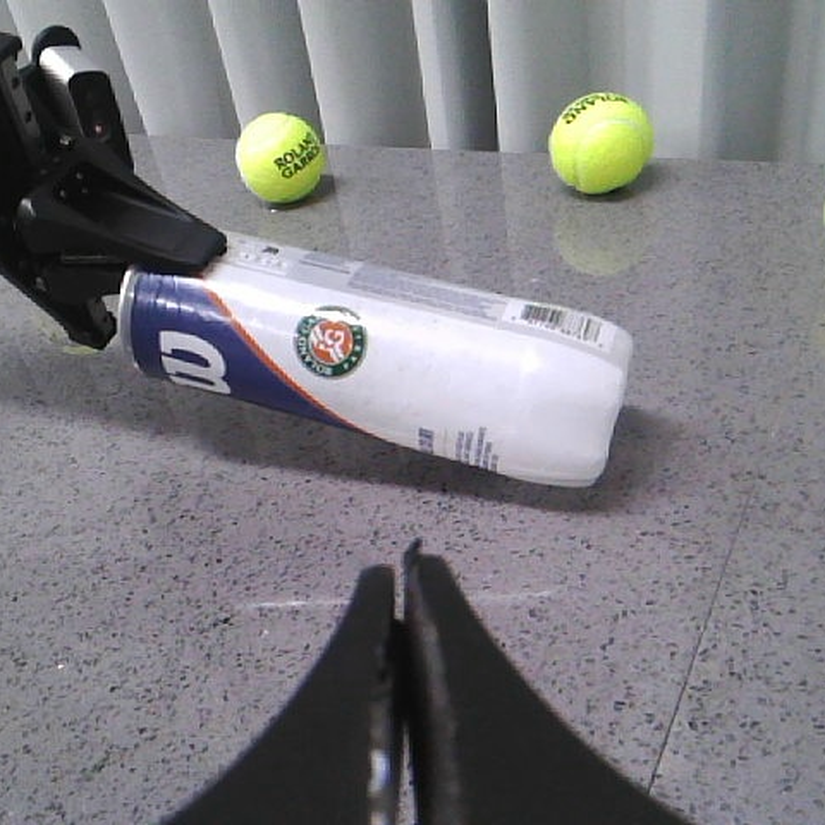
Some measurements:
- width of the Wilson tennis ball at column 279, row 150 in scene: 66 mm.
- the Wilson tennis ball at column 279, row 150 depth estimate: 635 mm.
